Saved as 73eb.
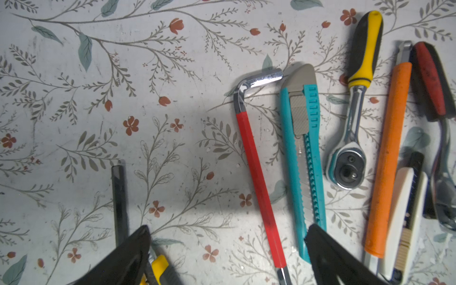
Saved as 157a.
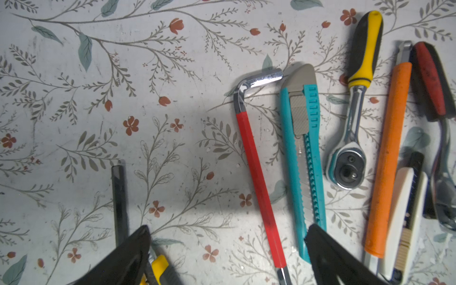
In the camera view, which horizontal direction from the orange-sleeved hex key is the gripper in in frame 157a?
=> Left.
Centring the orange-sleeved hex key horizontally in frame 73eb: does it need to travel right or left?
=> Left.
